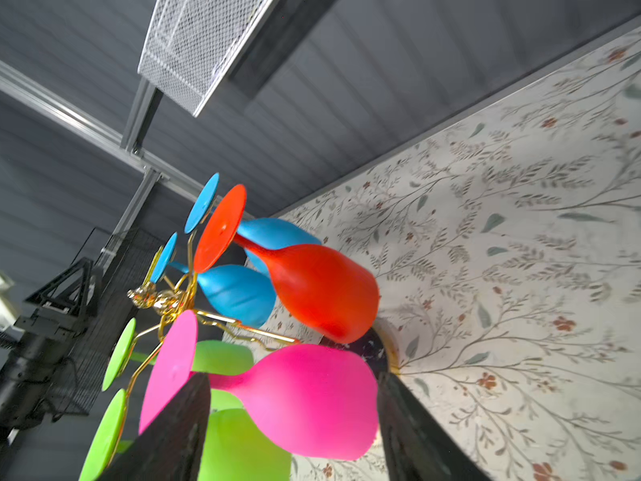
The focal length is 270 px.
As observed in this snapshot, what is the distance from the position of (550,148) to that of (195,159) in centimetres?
77.9

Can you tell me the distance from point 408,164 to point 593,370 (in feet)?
1.226

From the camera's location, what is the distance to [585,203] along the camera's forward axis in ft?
1.055

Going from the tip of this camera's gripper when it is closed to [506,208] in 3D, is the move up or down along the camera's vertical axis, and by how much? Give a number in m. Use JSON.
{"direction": "up", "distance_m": 0.088}

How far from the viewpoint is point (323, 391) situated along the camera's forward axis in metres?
0.210

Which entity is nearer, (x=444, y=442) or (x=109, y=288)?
(x=444, y=442)

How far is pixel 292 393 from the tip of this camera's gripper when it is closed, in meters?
0.121

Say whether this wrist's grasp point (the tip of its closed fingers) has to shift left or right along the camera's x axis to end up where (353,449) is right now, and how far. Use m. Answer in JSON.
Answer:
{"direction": "right", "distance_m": 0.036}

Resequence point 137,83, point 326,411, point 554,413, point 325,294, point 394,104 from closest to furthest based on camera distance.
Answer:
point 326,411, point 325,294, point 554,413, point 394,104, point 137,83

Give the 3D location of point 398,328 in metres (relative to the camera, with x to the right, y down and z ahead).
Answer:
(0.111, 0.121, 0.411)

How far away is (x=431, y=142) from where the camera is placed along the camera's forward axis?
20.52 inches

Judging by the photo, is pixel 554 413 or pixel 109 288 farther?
pixel 109 288

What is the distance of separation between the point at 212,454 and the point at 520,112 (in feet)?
1.814

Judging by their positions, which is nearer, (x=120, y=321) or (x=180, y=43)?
(x=180, y=43)

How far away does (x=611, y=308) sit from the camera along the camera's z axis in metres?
0.275

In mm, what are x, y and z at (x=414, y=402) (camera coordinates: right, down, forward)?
(26, 43, 81)

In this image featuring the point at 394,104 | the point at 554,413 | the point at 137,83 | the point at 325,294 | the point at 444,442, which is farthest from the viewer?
the point at 137,83

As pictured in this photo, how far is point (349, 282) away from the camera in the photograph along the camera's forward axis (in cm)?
26.1

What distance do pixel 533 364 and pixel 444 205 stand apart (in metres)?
0.226

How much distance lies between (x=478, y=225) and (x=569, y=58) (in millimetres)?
254

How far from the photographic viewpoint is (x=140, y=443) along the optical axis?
6.1 centimetres

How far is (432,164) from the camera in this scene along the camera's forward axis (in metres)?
0.497

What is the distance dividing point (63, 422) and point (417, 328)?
78.7cm

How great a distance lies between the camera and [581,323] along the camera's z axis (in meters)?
0.284

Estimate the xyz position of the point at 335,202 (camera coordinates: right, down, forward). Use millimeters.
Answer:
(33, -88, 668)

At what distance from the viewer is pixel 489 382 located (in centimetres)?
31.2

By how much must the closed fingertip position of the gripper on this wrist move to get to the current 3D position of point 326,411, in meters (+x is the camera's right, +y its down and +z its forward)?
(0.014, 0.072, 0.111)
